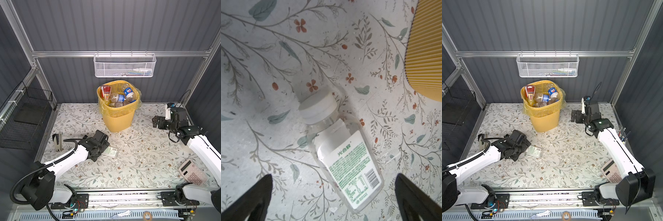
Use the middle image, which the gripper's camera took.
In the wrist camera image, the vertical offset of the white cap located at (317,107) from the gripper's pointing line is 0.04 m up.
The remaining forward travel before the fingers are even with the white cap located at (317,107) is 0.05 m.
